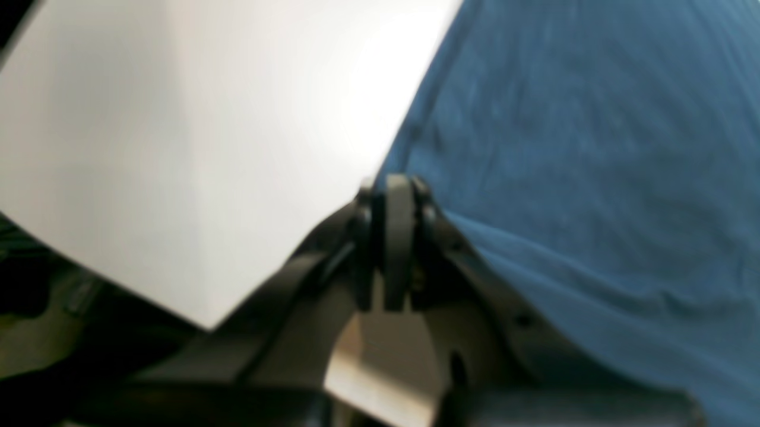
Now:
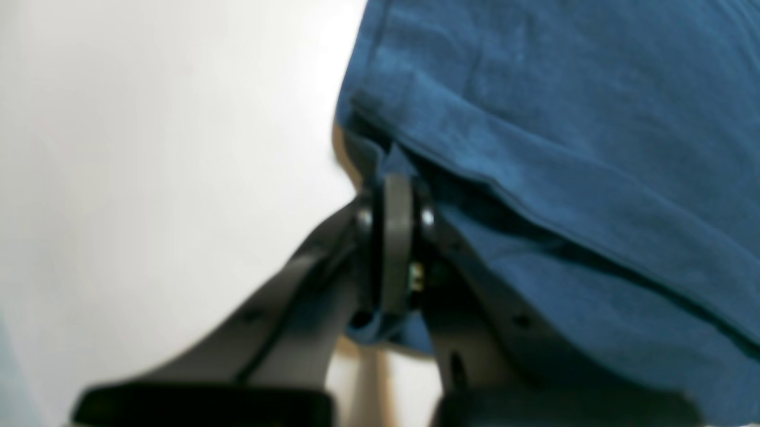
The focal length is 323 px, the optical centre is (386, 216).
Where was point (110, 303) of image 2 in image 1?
[268, 106]
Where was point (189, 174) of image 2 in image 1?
[339, 32]
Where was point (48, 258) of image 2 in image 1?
[228, 67]
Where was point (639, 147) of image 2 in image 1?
[640, 82]
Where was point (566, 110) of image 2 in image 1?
[596, 45]
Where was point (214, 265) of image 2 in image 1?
[346, 96]
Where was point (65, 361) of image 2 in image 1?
[225, 141]
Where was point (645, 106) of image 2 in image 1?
[646, 57]
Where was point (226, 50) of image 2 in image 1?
out of view
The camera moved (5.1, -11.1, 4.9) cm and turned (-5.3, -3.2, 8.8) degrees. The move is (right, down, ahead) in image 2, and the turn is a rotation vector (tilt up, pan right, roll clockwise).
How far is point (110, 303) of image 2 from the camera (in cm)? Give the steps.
Same point in image 1: (268, 106)
Lens distortion: small
Without the rotation = (268, 106) rotated by (5.3, 3.2, -8.8) degrees = (267, 93)
Shift in y = 93 - 303 = -210 px
Pixels from centre = 93 - 216 = -123 px
Depth = (focal length × move down - pixels from centre × move ahead) / shift = (323 × (-11.1) - (-123) × 4.9) / (-210) = (-3585.3 - (-602.7)) / (-210) = -2982.6 / (-210) = 14.2 cm
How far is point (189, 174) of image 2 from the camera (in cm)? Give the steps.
Same point in image 1: (339, 32)
Lens distortion: small
Without the rotation = (339, 32) rotated by (5.3, 3.2, -8.8) degrees = (324, 1)
Shift in y = 1 - 174 = -173 px
Pixels from centre = 1 - 216 = -215 px
Depth = (focal length × move down - pixels from centre × move ahead) / shift = (323 × (-11.1) - (-215) × 4.9) / (-173) = (-3585.3 - (-1053.5)) / (-173) = -2531.8 / (-173) = 14.6 cm
